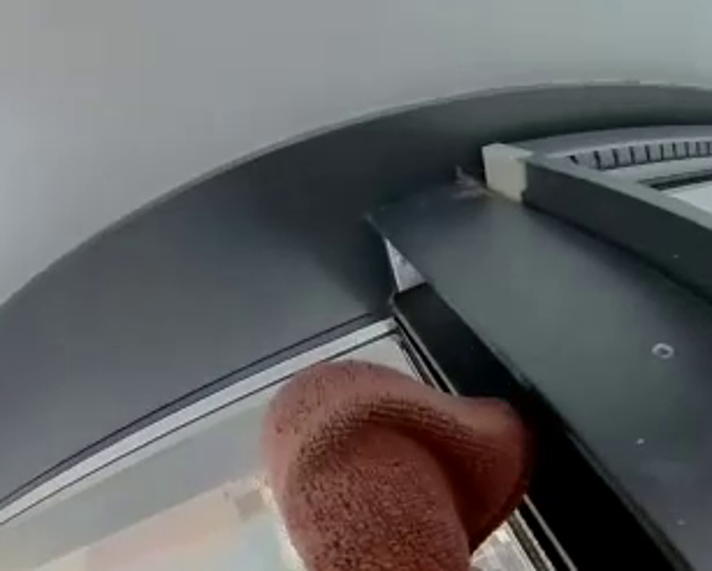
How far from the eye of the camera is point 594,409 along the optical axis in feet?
0.195

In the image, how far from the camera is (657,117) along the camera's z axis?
8.12 inches

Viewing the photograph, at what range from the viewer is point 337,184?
0.653 feet

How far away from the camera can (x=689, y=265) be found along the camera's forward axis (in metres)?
0.082

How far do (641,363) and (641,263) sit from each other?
0.172 ft

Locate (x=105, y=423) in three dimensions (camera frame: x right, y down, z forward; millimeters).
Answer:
(-181, 83, 220)

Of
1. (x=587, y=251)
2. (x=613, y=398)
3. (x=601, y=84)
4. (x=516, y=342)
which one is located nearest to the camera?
(x=613, y=398)

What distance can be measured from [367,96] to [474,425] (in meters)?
0.202

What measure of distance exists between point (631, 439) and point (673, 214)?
0.267 ft

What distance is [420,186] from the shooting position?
0.671 ft

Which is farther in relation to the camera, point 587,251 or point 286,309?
point 286,309

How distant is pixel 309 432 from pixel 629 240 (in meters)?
0.124

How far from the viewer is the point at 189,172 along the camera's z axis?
212mm

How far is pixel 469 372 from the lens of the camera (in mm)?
151

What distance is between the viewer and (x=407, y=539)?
62mm

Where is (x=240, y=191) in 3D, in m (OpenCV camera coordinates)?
(-0.060, -0.050, 0.193)

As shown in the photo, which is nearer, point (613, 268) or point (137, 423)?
point (613, 268)

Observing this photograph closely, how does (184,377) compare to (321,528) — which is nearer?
(321,528)

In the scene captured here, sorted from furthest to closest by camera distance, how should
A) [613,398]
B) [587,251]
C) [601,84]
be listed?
[601,84], [587,251], [613,398]

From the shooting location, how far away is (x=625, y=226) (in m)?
0.108

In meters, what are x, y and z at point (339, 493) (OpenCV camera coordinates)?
(-0.005, 0.045, 0.069)

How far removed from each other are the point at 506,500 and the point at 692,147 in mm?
266

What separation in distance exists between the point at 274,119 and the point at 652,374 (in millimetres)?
222
